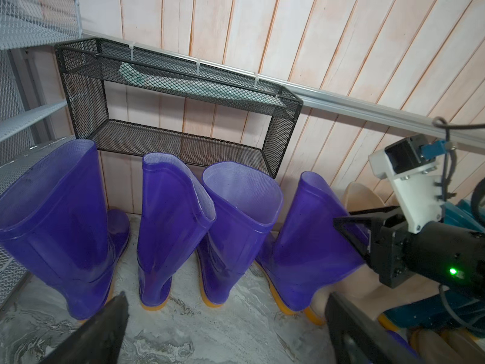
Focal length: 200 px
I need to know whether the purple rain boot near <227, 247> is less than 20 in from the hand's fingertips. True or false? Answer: True
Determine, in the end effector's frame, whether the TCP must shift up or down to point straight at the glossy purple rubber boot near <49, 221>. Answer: Down
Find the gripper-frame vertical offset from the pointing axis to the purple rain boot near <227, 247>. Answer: Down by 5.2 in
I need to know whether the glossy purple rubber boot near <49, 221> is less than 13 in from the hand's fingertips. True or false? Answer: True
